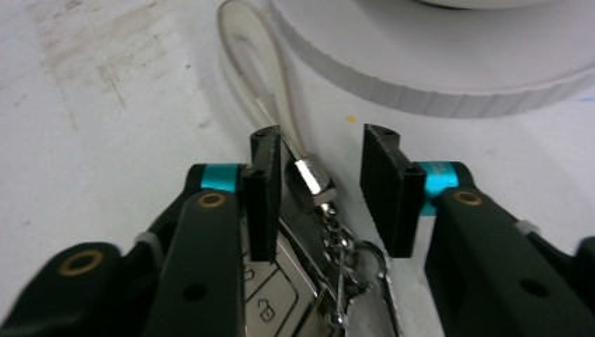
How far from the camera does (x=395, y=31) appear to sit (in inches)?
4.47

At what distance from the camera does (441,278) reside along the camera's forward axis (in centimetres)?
6.6

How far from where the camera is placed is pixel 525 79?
0.336 ft

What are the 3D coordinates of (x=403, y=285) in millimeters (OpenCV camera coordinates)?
(34, 38, 98)

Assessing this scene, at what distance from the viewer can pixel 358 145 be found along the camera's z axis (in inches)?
4.52

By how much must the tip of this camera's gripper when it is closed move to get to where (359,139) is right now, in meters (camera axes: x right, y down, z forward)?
(0.015, -0.017, 0.003)

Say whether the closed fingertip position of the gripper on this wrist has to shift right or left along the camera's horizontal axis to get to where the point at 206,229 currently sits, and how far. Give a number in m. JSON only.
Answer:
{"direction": "left", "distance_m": 0.027}

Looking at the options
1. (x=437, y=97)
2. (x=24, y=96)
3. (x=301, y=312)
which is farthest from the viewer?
(x=24, y=96)

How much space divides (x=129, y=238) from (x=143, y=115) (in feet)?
0.17

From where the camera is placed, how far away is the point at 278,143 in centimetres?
9.4

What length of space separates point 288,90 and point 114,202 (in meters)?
0.08

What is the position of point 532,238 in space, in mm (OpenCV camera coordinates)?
(49, 14, 63)

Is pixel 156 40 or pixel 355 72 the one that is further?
pixel 156 40

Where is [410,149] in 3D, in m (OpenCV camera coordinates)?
(0.042, -0.007, 0.112)

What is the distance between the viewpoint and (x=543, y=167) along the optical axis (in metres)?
0.11

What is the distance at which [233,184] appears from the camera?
76 mm

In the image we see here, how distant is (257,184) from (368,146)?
0.126ft

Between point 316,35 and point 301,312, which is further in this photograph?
point 316,35

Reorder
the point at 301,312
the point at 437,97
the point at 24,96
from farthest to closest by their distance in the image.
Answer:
1. the point at 24,96
2. the point at 437,97
3. the point at 301,312

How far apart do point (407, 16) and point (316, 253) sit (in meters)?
0.09

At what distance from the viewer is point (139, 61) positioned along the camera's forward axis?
0.460 ft

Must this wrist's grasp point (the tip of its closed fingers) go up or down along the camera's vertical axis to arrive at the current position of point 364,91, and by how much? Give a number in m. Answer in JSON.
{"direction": "up", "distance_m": 0.036}

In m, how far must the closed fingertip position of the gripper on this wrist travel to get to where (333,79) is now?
0.04

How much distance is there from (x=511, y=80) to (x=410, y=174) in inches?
2.60

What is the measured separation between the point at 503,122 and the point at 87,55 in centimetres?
18.4

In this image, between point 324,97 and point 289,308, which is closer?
point 289,308

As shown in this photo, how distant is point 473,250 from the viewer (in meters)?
0.05
